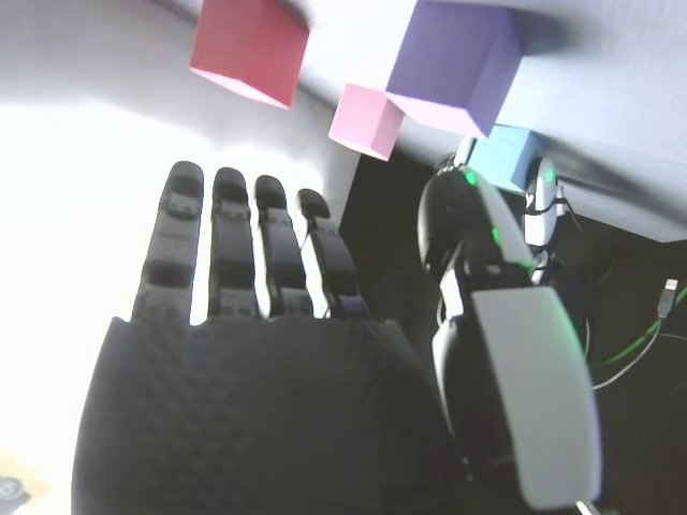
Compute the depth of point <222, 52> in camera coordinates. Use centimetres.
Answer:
Close to 23.4 cm.
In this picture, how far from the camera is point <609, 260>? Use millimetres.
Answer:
Looks like 701 mm.
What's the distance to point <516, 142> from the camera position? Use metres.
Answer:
It's roughly 0.318 m from the lens.
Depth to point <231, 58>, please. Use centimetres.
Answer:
It's about 23.2 cm away.
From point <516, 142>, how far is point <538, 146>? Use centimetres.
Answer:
My estimate is 3.6 cm.
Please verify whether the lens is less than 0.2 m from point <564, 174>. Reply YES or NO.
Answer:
NO
